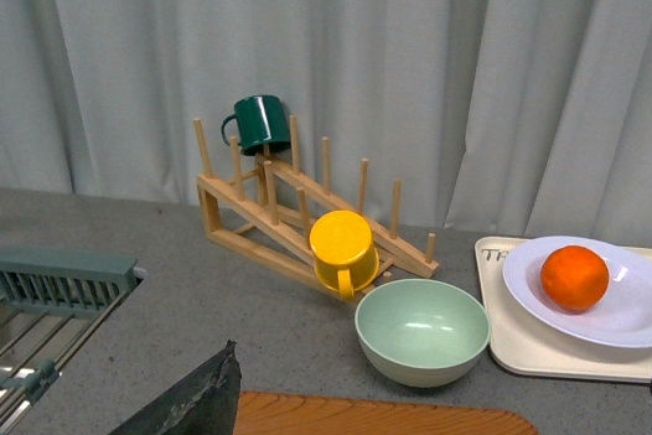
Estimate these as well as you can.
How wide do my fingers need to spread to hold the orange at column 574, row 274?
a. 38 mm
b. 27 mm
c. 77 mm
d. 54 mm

c

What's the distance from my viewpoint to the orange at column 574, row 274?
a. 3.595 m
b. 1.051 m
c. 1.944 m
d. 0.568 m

d

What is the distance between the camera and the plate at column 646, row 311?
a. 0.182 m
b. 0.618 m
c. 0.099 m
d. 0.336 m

b

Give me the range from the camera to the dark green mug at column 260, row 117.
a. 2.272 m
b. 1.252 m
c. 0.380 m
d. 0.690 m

d

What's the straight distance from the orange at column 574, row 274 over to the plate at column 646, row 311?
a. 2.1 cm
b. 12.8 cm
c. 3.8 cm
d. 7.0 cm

b

